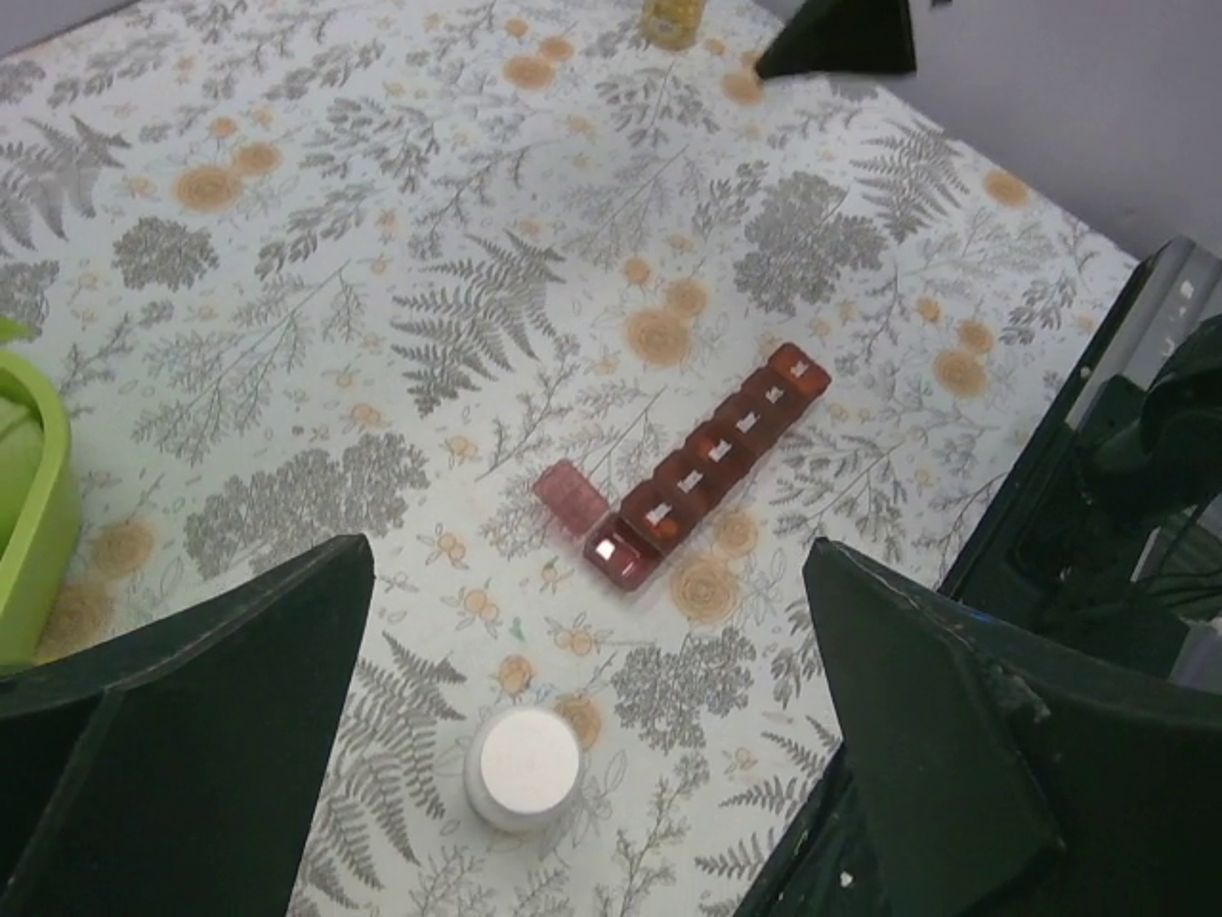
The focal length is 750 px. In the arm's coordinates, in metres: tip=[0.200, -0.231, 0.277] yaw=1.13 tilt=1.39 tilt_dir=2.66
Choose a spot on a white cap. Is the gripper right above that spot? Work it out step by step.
White cap: at (524, 755)
Going straight down, the gripper lands at: (513, 716)
Offset right in the picture ≈ 0.005 m
Offset up in the picture ≈ -0.014 m
Picture right, in the arm's axes = (cos(yaw), sin(yaw)) = (cos(1.13), sin(1.13)) = (0.427, 0.904)
Picture up, in the arm's axes = (-sin(yaw), cos(yaw)) = (-0.904, 0.427)
Move = offset right · picture right + offset up · picture up = 0.005 · (0.427, 0.904) + (-0.014) · (-0.904, 0.427) = (0.015, -0.001) m
Goal = tip + move = (0.200, -0.231) + (0.015, -0.001) = (0.215, -0.232) m
Length of the move = √(0.015² + (-0.001)²) = 0.015 m
Lined up (within 0.02 m)? 0.015 < 0.02, so yes
